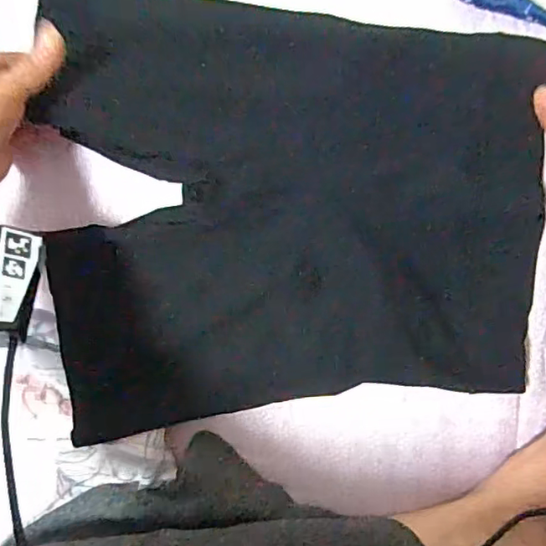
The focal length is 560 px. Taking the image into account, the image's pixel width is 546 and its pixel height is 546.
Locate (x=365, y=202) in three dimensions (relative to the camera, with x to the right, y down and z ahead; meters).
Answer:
(0.070, -0.051, 0.430)

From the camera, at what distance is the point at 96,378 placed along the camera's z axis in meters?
0.432

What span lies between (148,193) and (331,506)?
0.282 metres

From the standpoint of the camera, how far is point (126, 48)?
17.34 inches

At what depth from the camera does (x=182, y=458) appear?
0.426 meters

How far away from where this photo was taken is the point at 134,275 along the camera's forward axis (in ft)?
1.458

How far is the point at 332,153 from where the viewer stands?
433mm

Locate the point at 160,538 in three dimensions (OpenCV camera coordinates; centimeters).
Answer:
(-7.5, 17.7, 36.2)

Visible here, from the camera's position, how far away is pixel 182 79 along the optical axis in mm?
439

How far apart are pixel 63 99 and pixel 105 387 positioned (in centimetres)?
21.5

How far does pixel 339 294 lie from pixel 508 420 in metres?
0.169

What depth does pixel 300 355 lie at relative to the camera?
0.431 m

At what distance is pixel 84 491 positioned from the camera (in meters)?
0.424

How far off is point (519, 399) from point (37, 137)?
42.7cm

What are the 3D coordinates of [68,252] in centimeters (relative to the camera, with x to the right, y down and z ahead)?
(-15.3, -1.3, 43.9)

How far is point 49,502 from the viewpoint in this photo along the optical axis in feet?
1.336

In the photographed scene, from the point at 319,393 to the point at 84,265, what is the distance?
20.3 centimetres

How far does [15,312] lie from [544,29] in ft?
1.342
